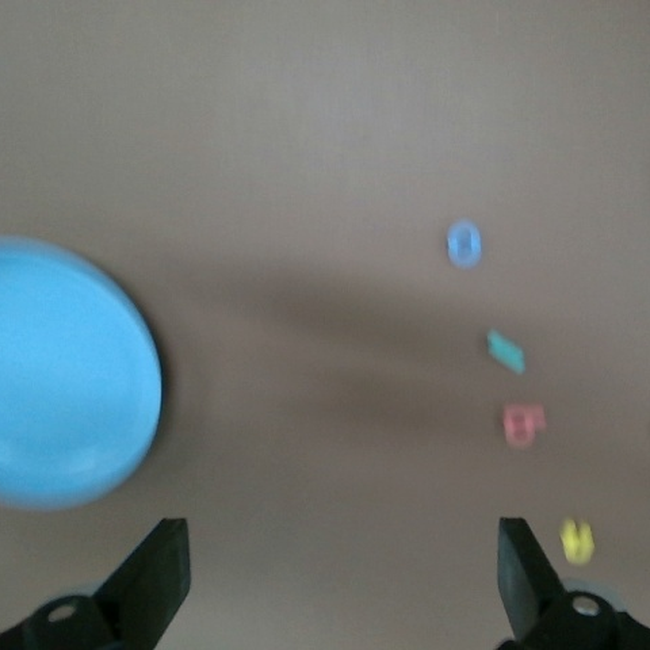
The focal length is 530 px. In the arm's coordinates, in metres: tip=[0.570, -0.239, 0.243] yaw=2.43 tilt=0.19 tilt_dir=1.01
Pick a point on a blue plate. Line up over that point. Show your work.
Blue plate: at (50, 364)
Going straight down, the gripper lands at: (354, 321)
Error right in the image: about -0.234 m
Error up in the image: about -0.026 m
Image right, in the arm's axes = (cos(yaw), sin(yaw)) = (cos(2.43), sin(2.43)) = (-0.757, 0.653)
Image up, in the arm's axes = (-sin(yaw), cos(yaw)) = (-0.653, -0.757)
Move = error right * image right + error up * image up = -0.234 * (-0.757, 0.653) + (-0.026) * (-0.653, -0.757) = (0.194, -0.133) m
New position = tip + move = (0.570, -0.239) + (0.194, -0.133) = (0.764, -0.372) m
Distance to move = sqrt(0.194^2 + (-0.133)^2) = 0.235 m
Already lined up (within 0.02 m)? 0.235 >= 0.02, so no
